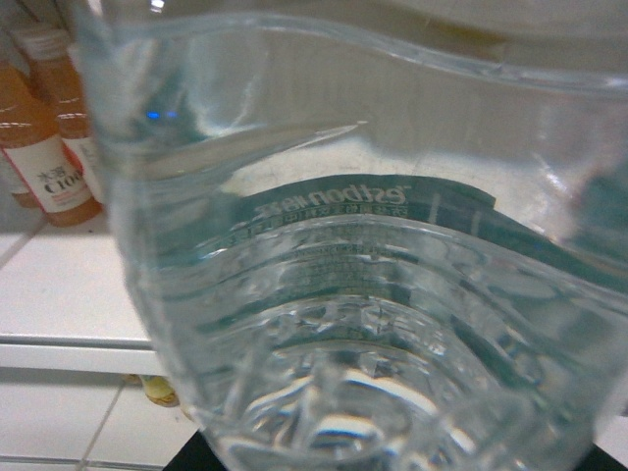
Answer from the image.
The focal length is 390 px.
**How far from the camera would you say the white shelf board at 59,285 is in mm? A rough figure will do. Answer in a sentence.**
The estimated depth of the white shelf board at 59,285 from the camera is 387 millimeters.

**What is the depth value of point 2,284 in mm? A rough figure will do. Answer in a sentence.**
The distance between the lens and point 2,284 is 395 millimeters.

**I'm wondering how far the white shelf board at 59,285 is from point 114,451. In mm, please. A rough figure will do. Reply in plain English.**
Straight-line distance, point 114,451 to the white shelf board at 59,285: 293 millimeters.

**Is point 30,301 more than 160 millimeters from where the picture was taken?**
yes

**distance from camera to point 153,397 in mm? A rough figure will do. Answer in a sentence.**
From where the picture was taken, point 153,397 is about 557 millimeters away.

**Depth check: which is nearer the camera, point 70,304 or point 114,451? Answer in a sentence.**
Between point 70,304 and point 114,451, the one closer to the camera is point 70,304.

